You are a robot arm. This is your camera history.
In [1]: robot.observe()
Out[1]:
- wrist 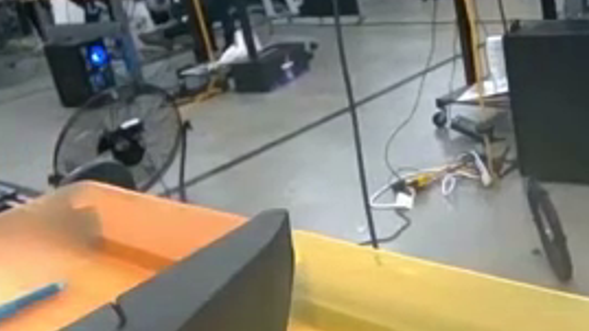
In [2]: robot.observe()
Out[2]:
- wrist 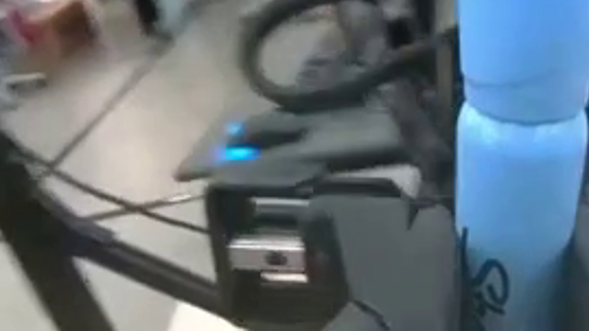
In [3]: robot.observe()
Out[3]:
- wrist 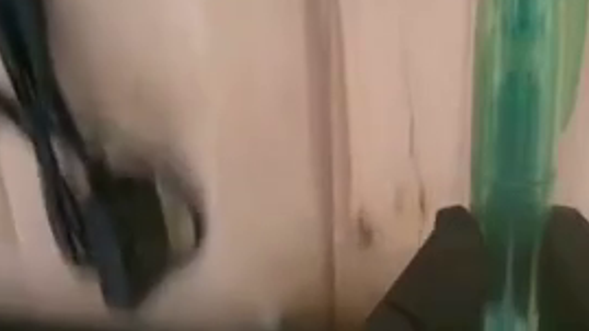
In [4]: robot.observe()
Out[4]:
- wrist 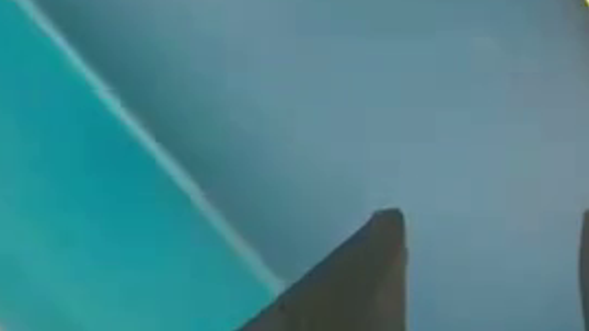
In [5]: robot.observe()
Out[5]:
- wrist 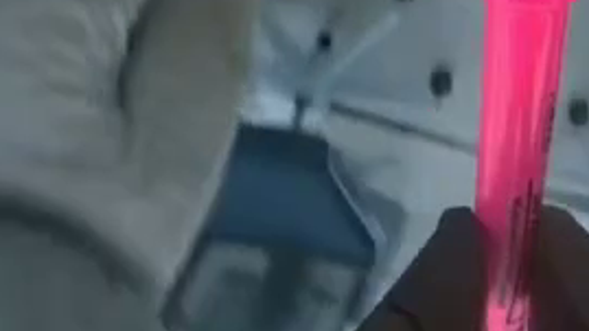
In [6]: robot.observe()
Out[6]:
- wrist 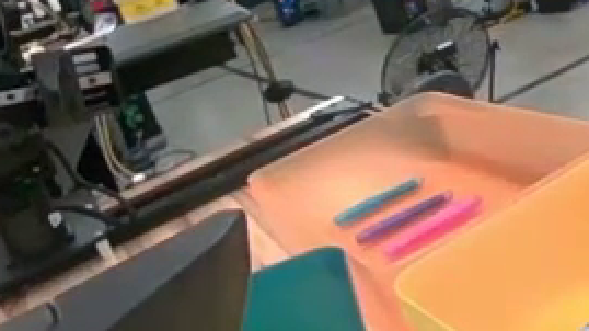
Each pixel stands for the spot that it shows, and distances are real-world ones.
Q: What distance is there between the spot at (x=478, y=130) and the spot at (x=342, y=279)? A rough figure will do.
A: 0.2 meters
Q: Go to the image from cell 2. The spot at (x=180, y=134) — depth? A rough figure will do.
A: 3.7 meters
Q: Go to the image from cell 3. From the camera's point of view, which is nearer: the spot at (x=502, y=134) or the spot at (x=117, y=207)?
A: The spot at (x=502, y=134)
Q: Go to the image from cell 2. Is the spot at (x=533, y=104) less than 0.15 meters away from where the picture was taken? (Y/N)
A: Y
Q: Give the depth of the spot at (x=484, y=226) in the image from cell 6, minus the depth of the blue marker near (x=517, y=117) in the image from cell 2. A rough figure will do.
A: 0.3 meters
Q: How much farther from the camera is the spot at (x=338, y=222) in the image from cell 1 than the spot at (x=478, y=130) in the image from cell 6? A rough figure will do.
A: 2.2 meters
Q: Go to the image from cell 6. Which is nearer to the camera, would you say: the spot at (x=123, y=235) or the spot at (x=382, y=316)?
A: The spot at (x=382, y=316)
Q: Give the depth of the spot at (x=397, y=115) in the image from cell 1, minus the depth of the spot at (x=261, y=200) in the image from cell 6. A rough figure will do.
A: 3.1 meters
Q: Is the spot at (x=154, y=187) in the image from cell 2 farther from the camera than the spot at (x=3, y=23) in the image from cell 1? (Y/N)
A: N
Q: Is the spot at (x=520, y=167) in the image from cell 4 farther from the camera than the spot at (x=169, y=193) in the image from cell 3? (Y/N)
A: N
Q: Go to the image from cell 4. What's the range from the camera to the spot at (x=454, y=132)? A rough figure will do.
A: 0.2 meters
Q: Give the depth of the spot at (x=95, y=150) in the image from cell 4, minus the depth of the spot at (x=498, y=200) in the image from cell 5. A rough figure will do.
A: 0.1 meters
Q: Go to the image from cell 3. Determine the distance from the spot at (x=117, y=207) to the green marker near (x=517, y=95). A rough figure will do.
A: 0.2 meters
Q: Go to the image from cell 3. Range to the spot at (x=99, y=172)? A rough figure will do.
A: 0.3 meters
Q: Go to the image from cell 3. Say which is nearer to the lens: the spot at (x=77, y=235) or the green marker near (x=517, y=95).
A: The green marker near (x=517, y=95)
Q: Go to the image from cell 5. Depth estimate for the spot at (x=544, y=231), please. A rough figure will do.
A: 0.1 meters
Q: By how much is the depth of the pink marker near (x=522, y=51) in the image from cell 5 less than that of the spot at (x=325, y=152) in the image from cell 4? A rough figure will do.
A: 0.1 meters
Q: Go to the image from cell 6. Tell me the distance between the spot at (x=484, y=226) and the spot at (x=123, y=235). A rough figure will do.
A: 0.5 meters
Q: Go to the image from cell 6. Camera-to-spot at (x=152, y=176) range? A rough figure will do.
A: 0.9 meters
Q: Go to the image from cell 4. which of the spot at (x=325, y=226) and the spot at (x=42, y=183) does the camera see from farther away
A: The spot at (x=325, y=226)
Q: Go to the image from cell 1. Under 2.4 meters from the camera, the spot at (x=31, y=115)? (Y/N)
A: N
